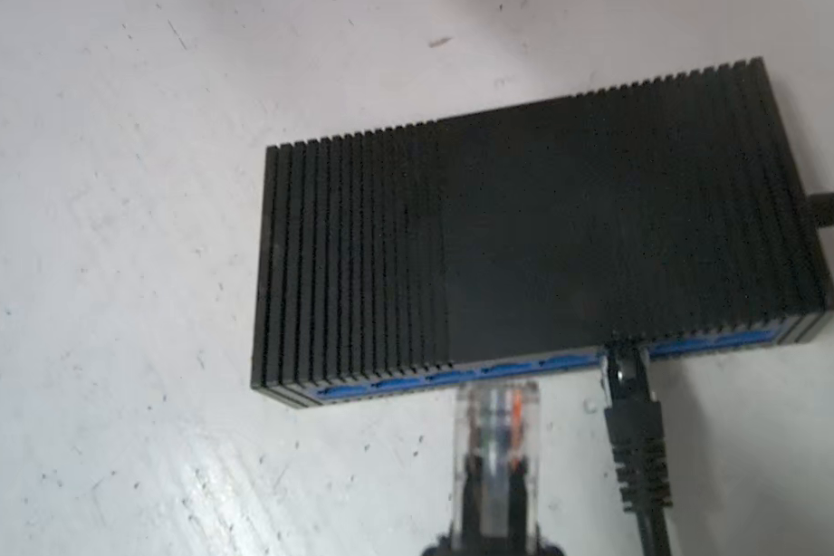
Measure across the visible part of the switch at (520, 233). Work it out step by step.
Actual size ≈ 14.2 cm
Edges: (259, 267), (817, 195)
Size in pixels = √((817 − 259)² + (267 − 195)²) = 563 px
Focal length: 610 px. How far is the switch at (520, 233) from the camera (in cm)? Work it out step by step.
Depth = focal length × actual size / size in pixels = 610 × 14.2 / 563 = 15.4 cm
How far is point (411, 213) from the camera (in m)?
0.162
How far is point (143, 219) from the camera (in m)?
0.207
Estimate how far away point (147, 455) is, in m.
0.176
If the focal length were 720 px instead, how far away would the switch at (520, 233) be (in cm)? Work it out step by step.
Depth = focal length × actual size / size in pixels = 720 × 14.2 / 563 = 18.2 cm
